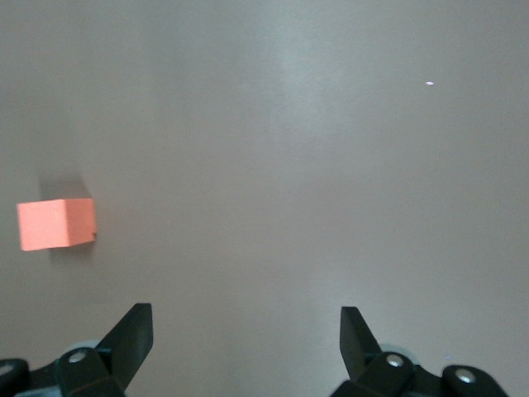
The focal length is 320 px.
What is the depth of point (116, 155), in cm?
44.8
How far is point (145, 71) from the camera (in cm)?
44.1
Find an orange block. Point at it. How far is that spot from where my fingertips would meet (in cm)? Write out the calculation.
Where the fingertips would meet: at (247, 323), depth: about 16.4 cm
Orange block: at (56, 223), depth: about 39.9 cm
Ahead = object depth - fingertip depth = 39.9 - 16.4 = 23.5 cm
Right of the fingertips: about -25.4 cm
Down from the fingertips: about -3.5 cm
Straight-line distance = sqrt(ahead^2 + right^2 + down^2) = sqrt(23.5^2 + (-25.4)^2 + (-3.5)^2) = 34.8 cm
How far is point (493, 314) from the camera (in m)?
0.42
